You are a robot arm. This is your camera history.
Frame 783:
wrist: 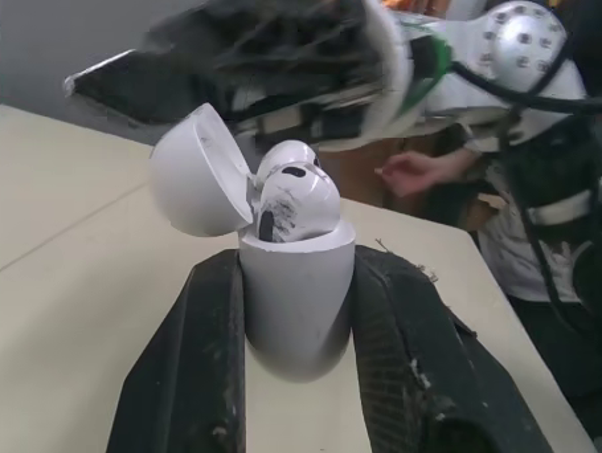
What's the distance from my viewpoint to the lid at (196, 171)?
around 3.3 inches
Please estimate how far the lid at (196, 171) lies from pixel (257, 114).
around 4.7 inches
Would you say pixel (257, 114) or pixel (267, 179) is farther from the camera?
pixel (257, 114)
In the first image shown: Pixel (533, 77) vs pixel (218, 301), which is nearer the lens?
pixel (218, 301)
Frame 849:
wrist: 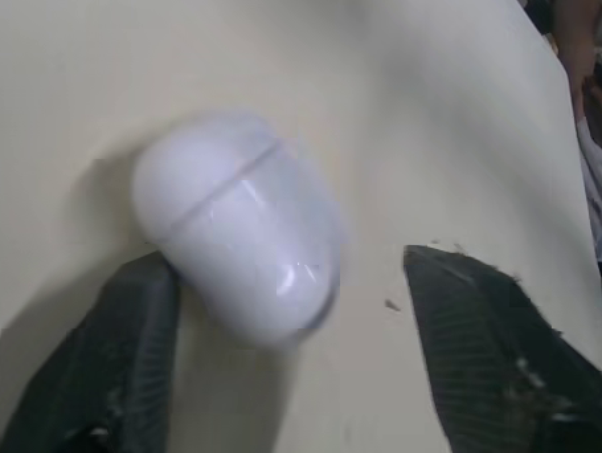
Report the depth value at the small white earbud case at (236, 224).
around 3.4 inches
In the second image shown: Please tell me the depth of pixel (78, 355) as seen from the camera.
around 2.6 inches
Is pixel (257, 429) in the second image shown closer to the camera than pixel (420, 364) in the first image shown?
no
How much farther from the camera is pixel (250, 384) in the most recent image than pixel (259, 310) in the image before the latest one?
0.8 inches
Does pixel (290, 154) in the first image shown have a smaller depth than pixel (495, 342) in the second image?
no
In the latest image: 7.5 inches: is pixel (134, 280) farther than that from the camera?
no
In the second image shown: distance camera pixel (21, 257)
around 3.3 inches
